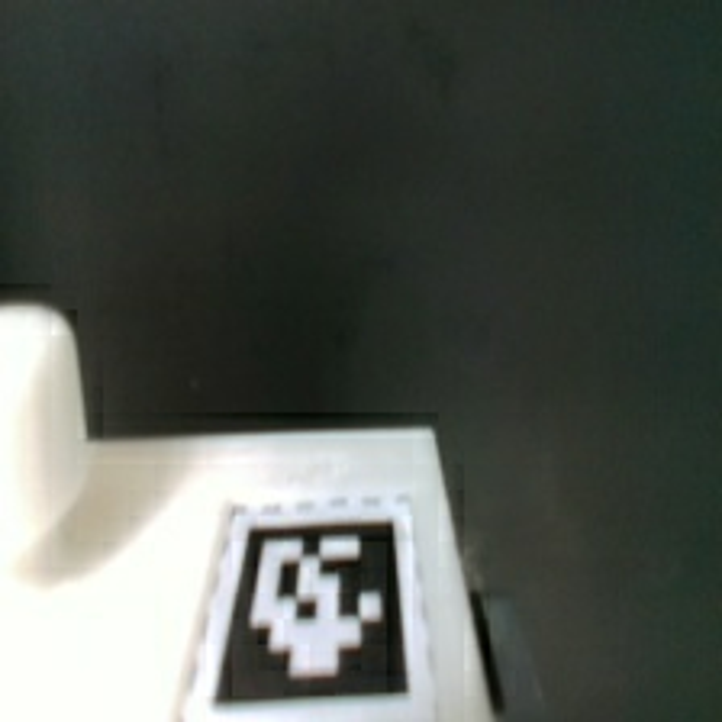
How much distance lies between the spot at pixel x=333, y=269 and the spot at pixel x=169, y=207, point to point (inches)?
1.6 inches
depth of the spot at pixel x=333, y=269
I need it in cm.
12.6 centimetres
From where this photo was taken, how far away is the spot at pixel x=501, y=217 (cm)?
12.6 centimetres
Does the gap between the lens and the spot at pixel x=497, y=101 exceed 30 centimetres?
no
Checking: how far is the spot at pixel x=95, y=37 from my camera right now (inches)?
4.5 inches
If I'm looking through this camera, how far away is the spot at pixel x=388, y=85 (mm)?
118 millimetres
